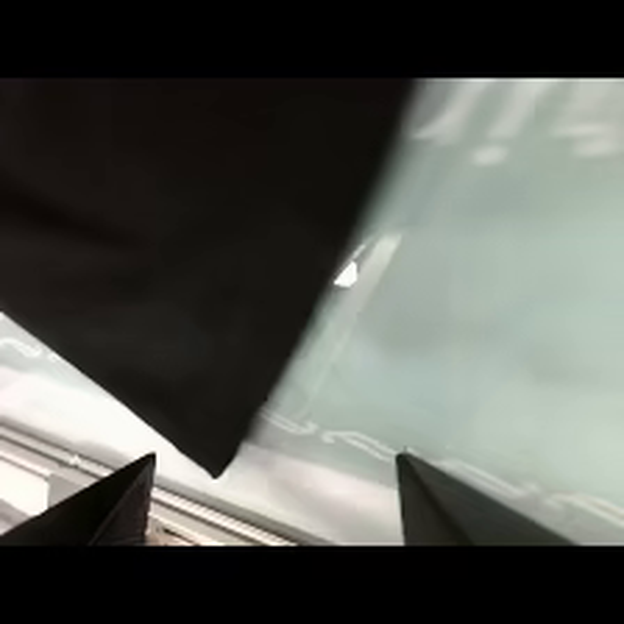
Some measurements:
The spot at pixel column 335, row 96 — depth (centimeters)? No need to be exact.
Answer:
15 centimeters
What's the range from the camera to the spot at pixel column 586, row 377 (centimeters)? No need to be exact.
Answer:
17 centimeters
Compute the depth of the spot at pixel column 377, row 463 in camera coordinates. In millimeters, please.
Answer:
245 millimeters
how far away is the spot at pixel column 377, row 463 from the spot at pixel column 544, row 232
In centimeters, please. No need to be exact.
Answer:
12 centimeters
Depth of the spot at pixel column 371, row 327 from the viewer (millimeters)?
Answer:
198 millimeters
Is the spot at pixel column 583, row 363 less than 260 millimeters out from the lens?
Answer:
Yes
